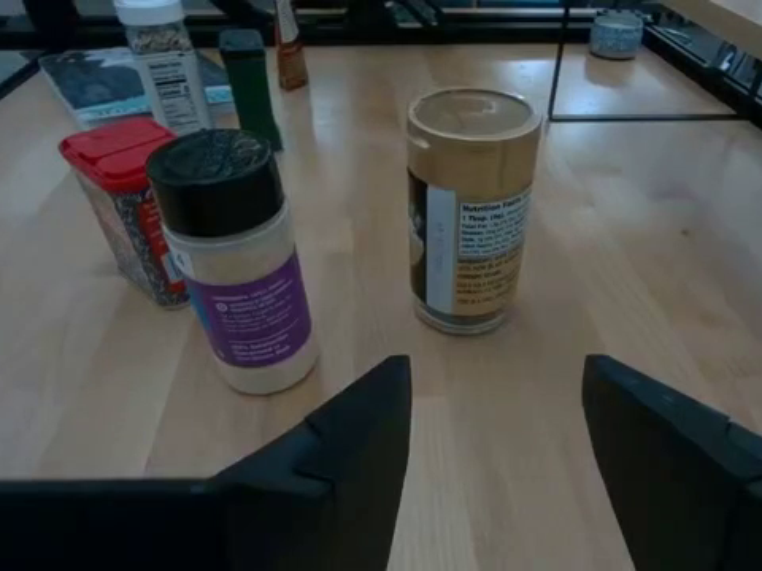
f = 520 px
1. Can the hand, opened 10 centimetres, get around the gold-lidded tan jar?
yes
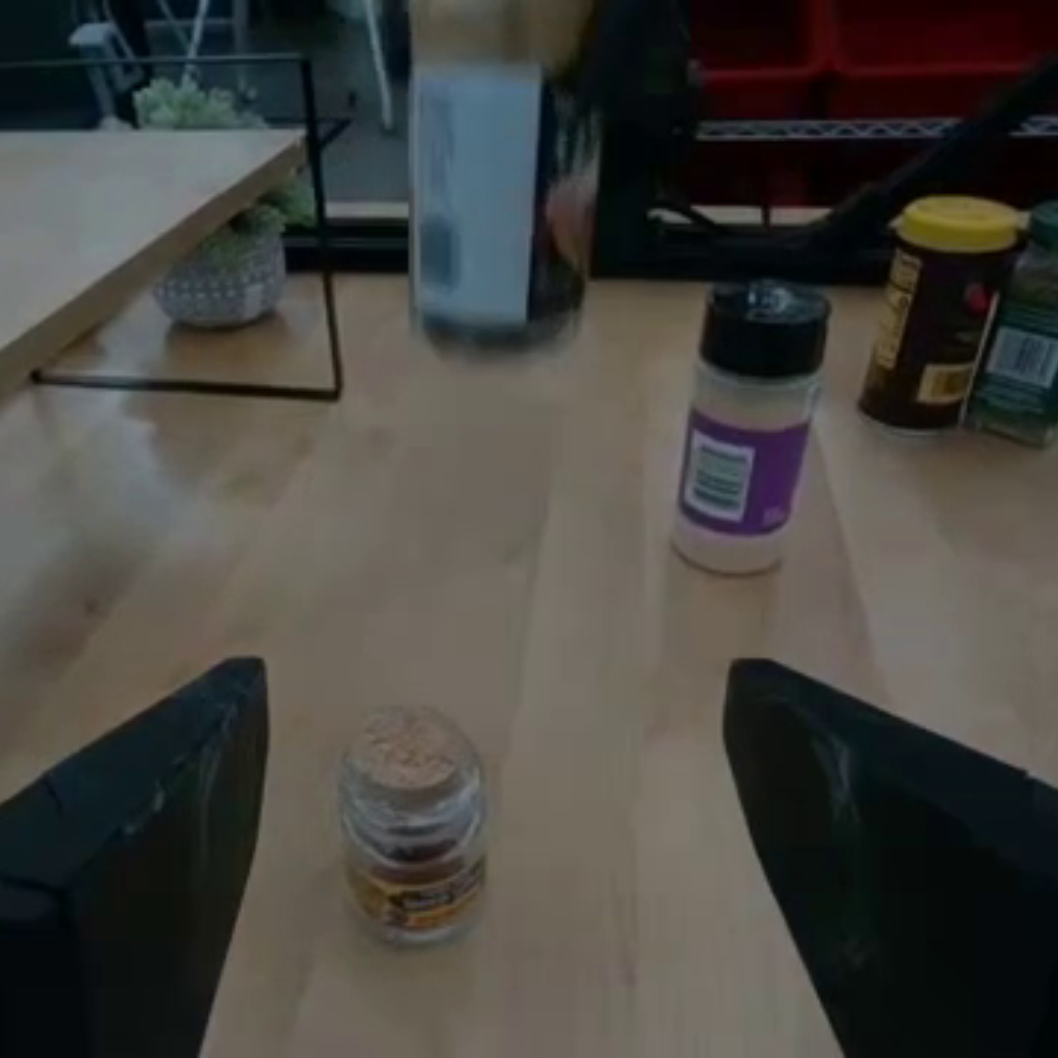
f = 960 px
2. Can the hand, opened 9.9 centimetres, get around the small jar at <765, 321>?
yes
